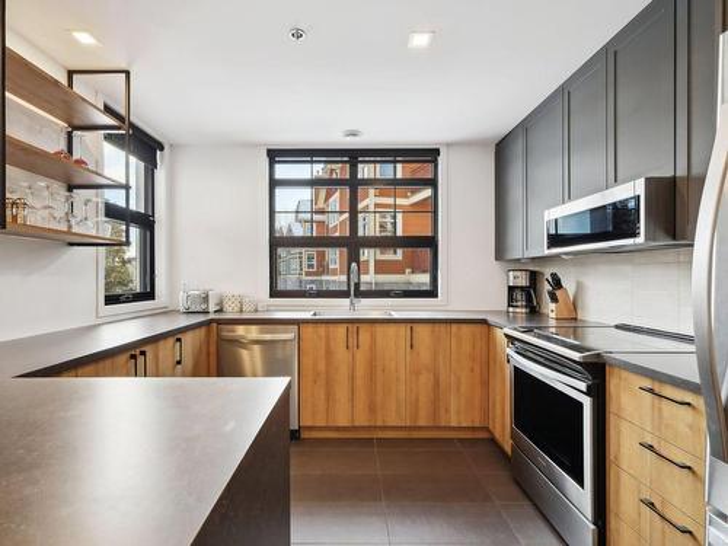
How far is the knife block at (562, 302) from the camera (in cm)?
309.6
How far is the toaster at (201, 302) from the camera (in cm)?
361.3
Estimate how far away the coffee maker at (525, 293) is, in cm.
362.3
